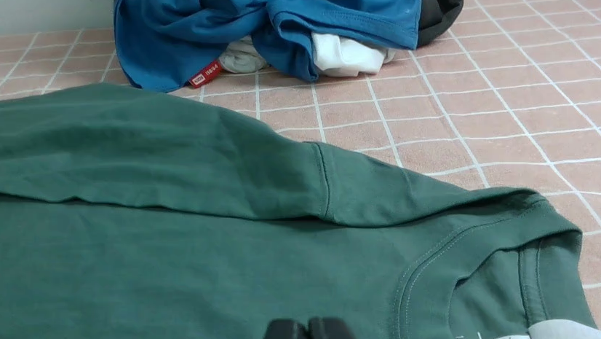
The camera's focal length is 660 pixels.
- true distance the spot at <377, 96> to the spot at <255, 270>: 23.5 centimetres
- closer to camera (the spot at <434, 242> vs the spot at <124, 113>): the spot at <434, 242>
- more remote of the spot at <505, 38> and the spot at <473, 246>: the spot at <505, 38>
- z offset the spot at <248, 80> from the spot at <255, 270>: 22.8 centimetres
